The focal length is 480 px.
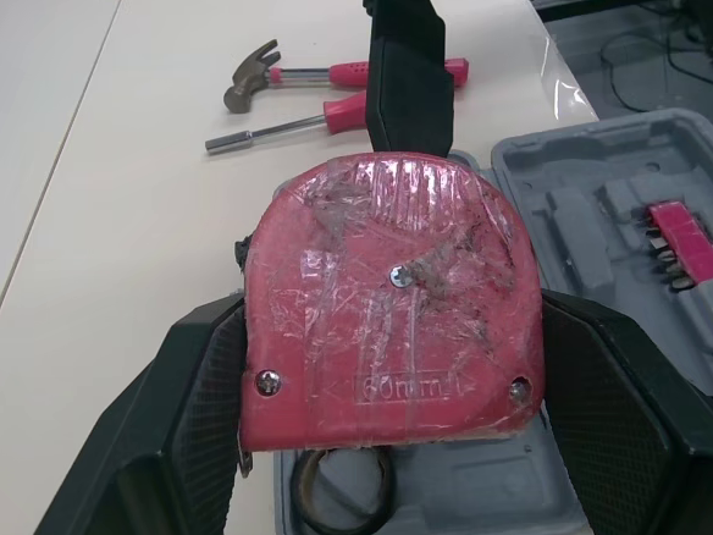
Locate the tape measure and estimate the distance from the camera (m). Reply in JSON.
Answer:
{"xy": [390, 312], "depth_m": 0.089}

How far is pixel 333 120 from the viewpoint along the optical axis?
327 mm

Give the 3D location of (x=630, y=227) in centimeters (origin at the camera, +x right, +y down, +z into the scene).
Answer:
(13.8, -2.0, 24.4)

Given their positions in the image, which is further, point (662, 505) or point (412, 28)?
point (412, 28)

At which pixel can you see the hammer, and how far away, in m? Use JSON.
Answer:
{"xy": [322, 75], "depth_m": 0.359}

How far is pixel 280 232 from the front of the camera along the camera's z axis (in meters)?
0.095

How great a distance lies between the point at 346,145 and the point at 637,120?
175 millimetres

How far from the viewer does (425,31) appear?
0.517ft

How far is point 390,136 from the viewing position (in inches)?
5.37

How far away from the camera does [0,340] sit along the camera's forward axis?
0.279 metres

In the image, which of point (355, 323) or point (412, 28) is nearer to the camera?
point (355, 323)

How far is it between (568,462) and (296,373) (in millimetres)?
51

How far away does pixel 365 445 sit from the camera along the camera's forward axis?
0.280ft

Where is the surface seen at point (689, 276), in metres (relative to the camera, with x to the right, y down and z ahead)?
(0.150, 0.004, 0.218)

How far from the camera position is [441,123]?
0.153 metres

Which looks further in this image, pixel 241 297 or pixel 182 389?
pixel 241 297

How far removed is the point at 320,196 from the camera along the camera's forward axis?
0.322 ft

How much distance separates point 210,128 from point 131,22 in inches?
8.60

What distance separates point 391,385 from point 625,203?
0.700 feet
